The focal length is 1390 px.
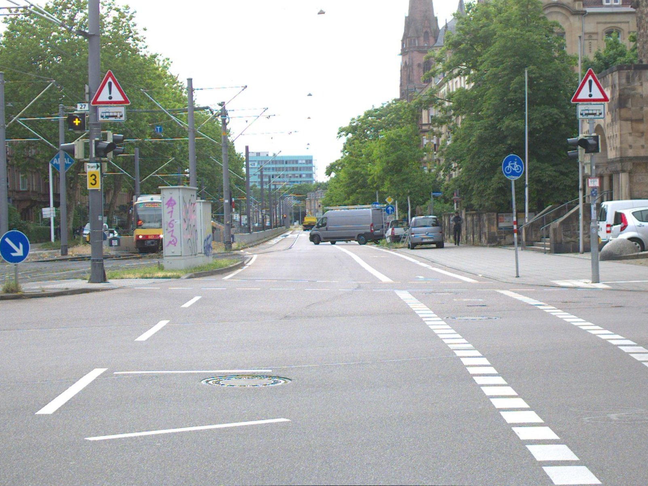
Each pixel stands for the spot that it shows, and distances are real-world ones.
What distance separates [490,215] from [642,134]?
19929 millimetres

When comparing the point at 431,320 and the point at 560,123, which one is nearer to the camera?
the point at 431,320

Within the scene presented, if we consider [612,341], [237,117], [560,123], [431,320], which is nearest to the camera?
[612,341]

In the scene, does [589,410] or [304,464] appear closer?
[304,464]

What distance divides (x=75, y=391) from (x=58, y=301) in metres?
13.1

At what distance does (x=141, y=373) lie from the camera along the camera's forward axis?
42.0 ft

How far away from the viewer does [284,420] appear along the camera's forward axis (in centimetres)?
1000

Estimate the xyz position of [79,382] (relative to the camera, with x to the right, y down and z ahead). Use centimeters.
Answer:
(-216, 122, 1232)

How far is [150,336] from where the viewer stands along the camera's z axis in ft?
55.8

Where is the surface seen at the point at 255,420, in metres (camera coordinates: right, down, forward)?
(-0.50, 1.28, 10.06)

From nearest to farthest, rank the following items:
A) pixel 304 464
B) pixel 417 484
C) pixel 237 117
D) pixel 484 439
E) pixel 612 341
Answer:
pixel 417 484
pixel 304 464
pixel 484 439
pixel 612 341
pixel 237 117

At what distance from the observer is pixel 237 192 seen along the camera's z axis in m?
70.6

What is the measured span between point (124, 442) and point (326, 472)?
1.69m

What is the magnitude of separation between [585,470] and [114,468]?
108 inches

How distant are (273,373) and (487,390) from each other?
219cm

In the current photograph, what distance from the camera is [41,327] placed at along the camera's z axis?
18.5 metres

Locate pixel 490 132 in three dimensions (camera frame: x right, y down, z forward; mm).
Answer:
(7869, -5174, 65347)

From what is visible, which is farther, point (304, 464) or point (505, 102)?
point (505, 102)

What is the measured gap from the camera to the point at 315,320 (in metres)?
19.0

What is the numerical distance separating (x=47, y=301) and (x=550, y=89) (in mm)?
46197

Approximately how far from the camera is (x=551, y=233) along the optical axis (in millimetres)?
57705

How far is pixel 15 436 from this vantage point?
940 centimetres

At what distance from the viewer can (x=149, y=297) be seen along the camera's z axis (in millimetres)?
25030
